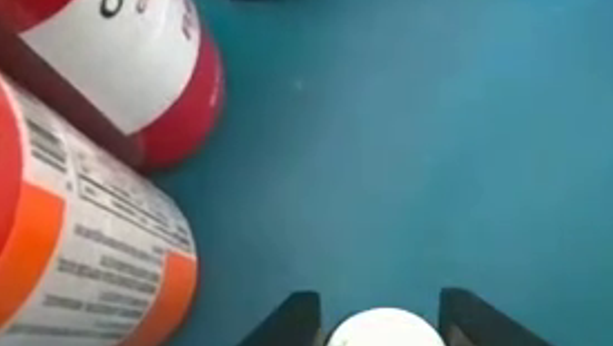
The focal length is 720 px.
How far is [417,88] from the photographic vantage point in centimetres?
13.0

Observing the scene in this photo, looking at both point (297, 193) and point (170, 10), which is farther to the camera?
point (297, 193)

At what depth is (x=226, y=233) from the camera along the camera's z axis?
0.423 feet

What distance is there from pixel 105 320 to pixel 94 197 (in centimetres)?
2.0

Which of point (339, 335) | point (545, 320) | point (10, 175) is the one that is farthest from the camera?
point (545, 320)

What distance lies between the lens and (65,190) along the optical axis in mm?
71

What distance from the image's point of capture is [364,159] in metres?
0.129

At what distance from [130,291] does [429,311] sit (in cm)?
5.3

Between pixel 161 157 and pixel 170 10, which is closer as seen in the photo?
pixel 170 10

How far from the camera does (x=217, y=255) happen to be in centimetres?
12.8

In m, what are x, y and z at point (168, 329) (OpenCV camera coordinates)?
(-0.022, 0.025, 0.116)

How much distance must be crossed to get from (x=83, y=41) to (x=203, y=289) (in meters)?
0.055

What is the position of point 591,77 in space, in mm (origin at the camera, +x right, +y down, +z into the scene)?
(50, -17, 127)

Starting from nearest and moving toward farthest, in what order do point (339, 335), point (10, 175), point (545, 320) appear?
point (10, 175) → point (339, 335) → point (545, 320)

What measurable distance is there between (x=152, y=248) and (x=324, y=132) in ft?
0.146

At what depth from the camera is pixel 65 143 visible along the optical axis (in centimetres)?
7.6

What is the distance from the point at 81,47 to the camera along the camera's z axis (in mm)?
87

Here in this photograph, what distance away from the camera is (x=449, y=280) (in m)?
0.122

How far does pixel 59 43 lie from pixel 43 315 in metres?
0.031

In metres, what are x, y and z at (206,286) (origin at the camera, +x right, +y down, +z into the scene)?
(-0.018, 0.020, 0.127)

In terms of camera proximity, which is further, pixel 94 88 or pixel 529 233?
pixel 529 233

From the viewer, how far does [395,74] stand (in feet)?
0.430

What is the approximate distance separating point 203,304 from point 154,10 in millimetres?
55
